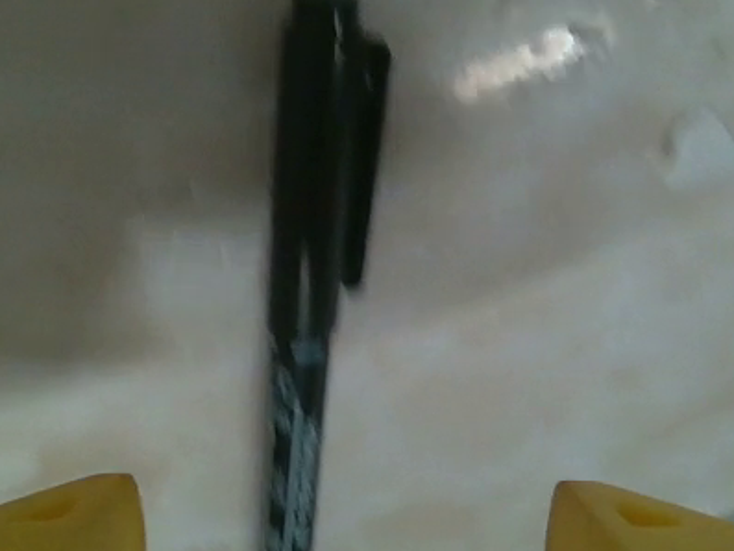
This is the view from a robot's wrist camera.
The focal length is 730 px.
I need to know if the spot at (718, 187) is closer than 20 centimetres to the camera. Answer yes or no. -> yes
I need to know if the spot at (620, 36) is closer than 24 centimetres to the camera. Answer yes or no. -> yes
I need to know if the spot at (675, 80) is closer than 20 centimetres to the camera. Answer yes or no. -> yes
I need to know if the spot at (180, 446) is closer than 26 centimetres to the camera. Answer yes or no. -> yes
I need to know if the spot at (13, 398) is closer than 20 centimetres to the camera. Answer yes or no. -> yes
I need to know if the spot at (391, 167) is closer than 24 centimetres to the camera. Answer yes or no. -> yes
